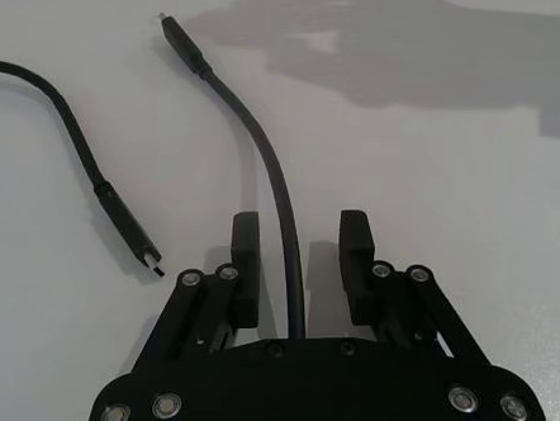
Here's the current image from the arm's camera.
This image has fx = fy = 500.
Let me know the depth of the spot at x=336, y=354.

10.7 cm

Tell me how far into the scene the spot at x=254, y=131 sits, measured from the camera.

20.0 cm

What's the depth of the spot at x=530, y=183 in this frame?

19.4 cm

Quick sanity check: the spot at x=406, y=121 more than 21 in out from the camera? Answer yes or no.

no

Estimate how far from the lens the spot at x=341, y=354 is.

10.7 cm

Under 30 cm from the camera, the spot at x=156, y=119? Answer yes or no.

yes

